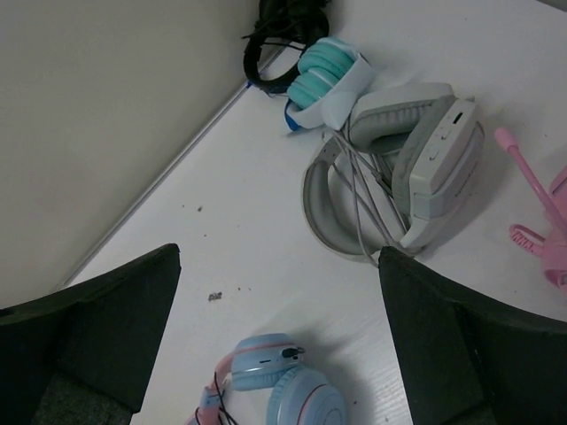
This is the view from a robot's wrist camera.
How far forward along the gripper's pointing direction does the headphones at <262, 362> sit relative to the gripper's fingertips?
2.6 cm.
Left/right offset of the headphones at <262, 362> with respect to the end effector?
Left: 2.3 cm.
